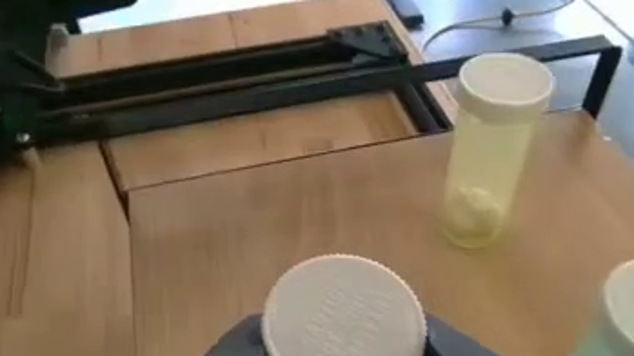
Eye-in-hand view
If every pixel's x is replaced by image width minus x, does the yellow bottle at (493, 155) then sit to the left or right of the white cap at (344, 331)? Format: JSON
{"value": "left"}
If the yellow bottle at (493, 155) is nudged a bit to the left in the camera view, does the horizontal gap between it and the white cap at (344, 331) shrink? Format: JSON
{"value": "yes"}
